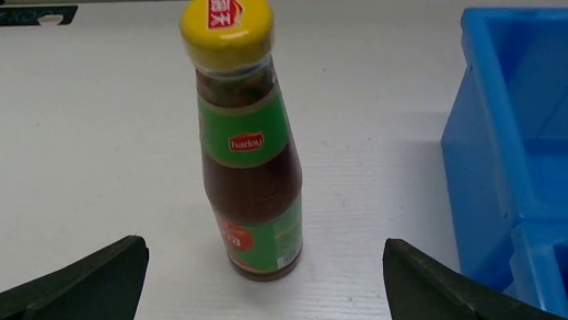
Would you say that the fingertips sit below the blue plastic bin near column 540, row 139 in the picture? Yes.
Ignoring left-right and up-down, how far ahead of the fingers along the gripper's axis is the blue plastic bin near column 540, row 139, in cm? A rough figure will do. Around 17 centimeters forward.
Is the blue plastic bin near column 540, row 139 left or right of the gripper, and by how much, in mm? 213 millimeters right, approximately.
